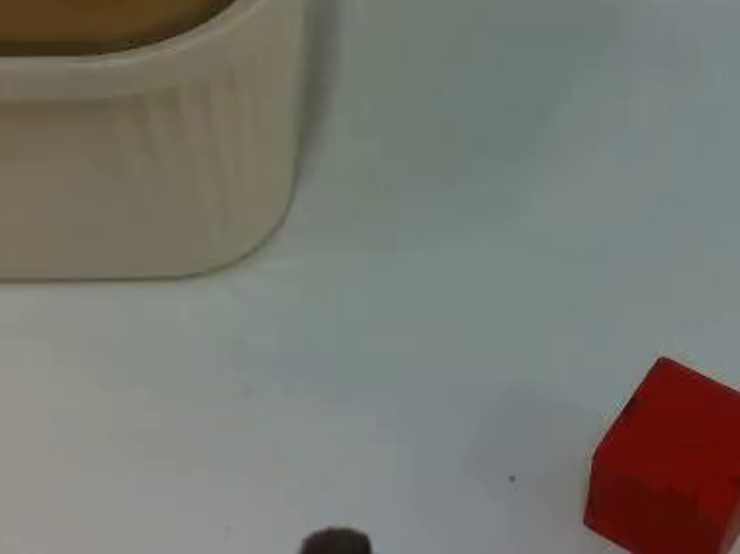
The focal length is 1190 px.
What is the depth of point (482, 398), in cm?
48.5
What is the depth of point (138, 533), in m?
0.451
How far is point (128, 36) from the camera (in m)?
0.417
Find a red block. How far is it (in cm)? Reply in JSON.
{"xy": [686, 470], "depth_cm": 39.8}
